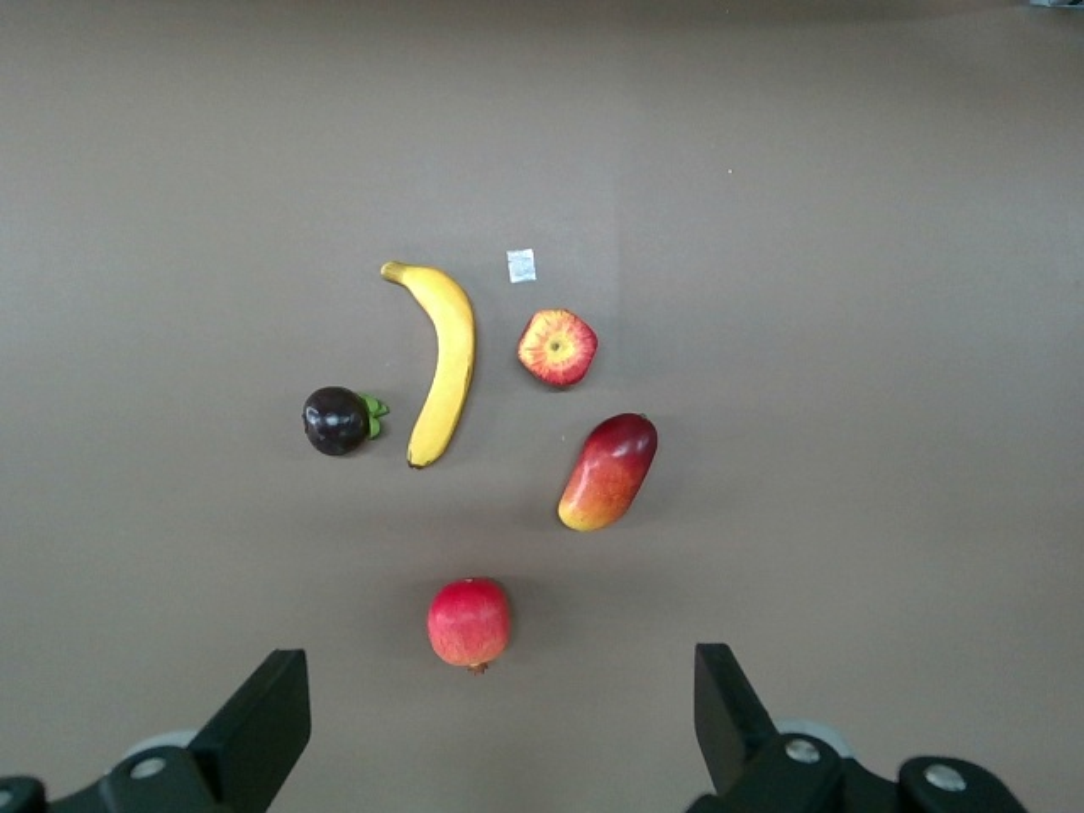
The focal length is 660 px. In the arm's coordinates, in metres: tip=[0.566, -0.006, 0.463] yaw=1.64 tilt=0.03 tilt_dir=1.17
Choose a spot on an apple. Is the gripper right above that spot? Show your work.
Apple: pixel (559, 342)
Spot straight below the gripper: (525, 429)
Gap right in the picture ≈ 0.033 m
Gap up in the picture ≈ 0.082 m
Picture right, in the arm's axes = (cos(yaw), sin(yaw)) = (cos(1.64), sin(1.64)) = (-0.069, 0.998)
Picture up, in the arm's axes = (-sin(yaw), cos(yaw)) = (-0.998, -0.069)
Move = gap right × picture right + gap up × picture up = 0.033 × (-0.069, 0.998) + 0.082 × (-0.998, -0.069) = (-0.084, 0.027) m
Target = tip + move = (0.566, -0.006) + (-0.084, 0.027) = (0.482, 0.021) m
Length of the move = √((-0.084)² + 0.027²) = 0.088 m
Lined up (within 0.02 m)? 0.088 ≥ 0.02, so no
